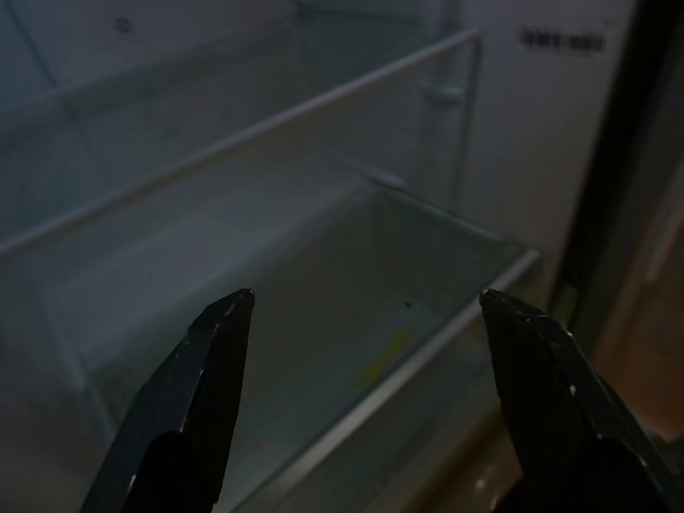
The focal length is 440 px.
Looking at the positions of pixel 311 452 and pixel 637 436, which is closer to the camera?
pixel 637 436

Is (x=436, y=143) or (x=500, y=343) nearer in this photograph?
(x=500, y=343)

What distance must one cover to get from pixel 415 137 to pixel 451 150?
0.044m

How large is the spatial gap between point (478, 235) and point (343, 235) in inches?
6.63

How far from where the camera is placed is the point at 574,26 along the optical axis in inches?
11.81

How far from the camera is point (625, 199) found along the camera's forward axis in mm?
340

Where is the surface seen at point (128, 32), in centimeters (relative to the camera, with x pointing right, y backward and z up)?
(-22.1, -44.0, 22.9)

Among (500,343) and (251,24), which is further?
(251,24)

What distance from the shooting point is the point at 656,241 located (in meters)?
0.347

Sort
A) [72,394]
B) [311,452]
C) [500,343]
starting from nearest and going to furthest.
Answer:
[500,343], [311,452], [72,394]

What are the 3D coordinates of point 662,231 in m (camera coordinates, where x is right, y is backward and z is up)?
(0.251, -0.339, 0.020)

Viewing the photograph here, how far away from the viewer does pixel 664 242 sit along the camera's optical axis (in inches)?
13.54

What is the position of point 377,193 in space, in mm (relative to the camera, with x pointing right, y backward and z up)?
(43, -557, 80)

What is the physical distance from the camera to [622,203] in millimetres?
344

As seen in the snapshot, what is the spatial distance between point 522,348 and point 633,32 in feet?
0.976

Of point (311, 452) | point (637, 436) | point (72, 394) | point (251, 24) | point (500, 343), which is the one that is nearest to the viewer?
point (637, 436)

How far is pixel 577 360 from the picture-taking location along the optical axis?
76 mm

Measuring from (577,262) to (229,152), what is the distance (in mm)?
330

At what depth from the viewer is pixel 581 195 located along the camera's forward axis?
37.0cm

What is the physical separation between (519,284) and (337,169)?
0.271m

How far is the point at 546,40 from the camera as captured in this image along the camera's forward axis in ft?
1.039

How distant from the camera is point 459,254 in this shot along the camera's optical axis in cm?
49.8

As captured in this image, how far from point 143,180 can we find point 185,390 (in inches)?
7.94
